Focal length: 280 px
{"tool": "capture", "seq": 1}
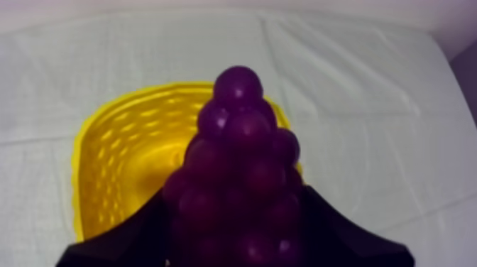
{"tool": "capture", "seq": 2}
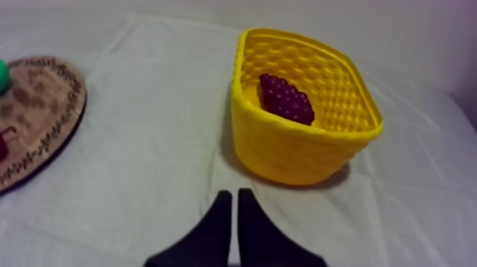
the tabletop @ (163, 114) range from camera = 37.2 centimetres.
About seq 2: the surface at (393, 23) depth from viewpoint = 58.4 centimetres.
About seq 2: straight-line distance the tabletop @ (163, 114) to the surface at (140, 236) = 18.1 centimetres.
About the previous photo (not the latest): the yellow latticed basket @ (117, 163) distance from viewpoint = 25.7 centimetres.
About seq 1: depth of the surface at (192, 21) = 37.8 centimetres.
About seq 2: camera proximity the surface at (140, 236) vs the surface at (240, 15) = The surface at (140, 236).
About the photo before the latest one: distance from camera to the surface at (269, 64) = 37.8 centimetres.
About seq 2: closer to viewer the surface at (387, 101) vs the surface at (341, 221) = The surface at (341, 221).
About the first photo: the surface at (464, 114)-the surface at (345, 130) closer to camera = The surface at (345, 130).
